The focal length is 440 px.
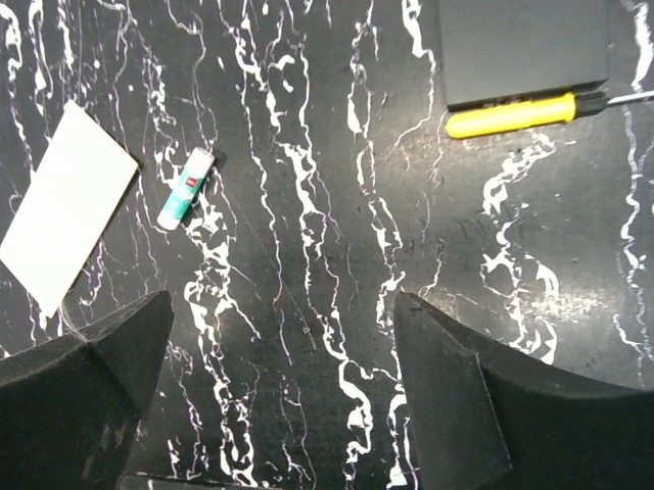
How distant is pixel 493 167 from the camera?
340mm

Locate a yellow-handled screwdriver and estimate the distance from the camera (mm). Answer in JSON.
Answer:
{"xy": [513, 114], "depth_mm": 316}

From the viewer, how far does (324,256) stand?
0.388 metres

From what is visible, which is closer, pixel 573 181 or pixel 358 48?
pixel 573 181

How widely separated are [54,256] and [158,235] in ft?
0.487

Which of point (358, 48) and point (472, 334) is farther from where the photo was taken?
point (358, 48)

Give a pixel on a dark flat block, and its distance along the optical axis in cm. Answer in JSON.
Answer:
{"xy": [522, 46], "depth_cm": 30.2}

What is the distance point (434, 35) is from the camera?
0.340 meters

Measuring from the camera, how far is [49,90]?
1.492 ft

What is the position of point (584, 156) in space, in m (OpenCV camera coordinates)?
(0.181, -0.062, 0.322)

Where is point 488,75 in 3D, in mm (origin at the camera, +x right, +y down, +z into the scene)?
(110, -116, 310)

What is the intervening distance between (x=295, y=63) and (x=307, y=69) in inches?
0.46

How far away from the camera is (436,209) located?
1.166 ft

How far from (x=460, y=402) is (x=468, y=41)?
0.946ft

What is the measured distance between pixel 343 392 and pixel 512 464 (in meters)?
0.345

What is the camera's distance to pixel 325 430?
1.346 ft

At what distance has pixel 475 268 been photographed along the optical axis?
1.156 feet

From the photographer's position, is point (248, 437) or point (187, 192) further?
point (248, 437)

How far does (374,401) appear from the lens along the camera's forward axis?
1.285 ft
